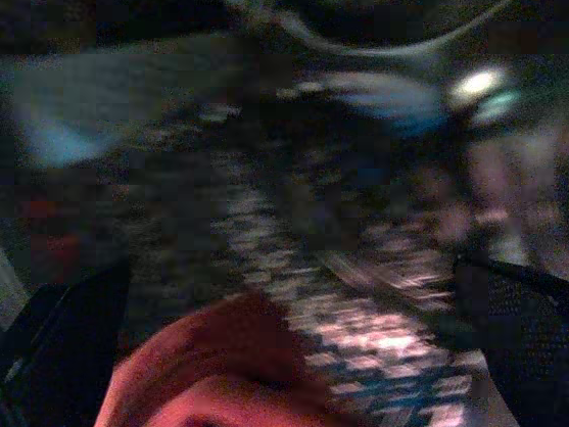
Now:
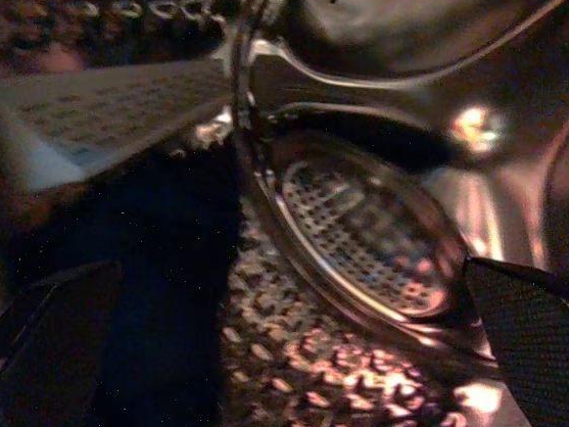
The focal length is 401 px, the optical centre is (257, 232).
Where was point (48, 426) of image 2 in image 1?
on the gripper
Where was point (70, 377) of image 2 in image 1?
on the gripper
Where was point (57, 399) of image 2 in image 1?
on the gripper
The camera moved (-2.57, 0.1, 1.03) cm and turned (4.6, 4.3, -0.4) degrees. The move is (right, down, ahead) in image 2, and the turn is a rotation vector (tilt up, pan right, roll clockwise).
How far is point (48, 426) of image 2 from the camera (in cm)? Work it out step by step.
Same point in image 1: it moves with the camera, so can't triangulate
Depth ≈ 6.9 cm
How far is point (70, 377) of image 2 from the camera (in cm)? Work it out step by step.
Same point in image 1: it moves with the camera, so can't triangulate
Depth ≈ 7.7 cm
